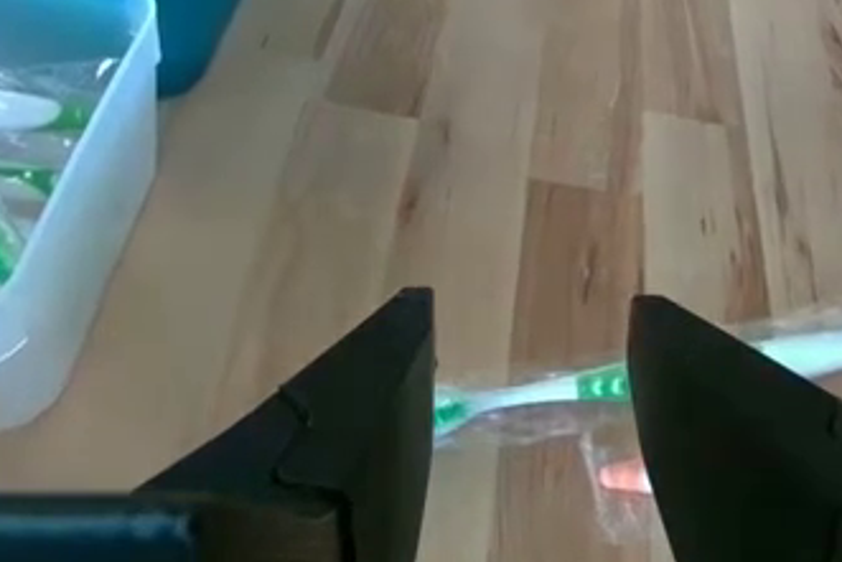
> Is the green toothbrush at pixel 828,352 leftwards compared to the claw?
no
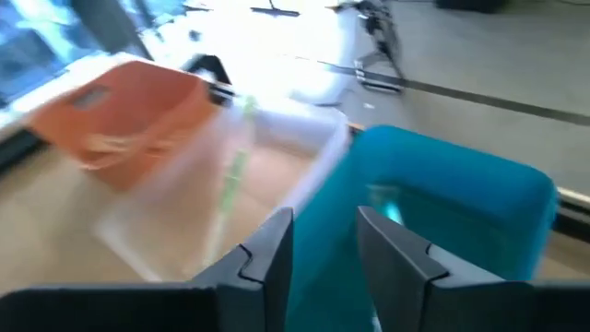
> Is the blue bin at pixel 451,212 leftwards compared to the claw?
no
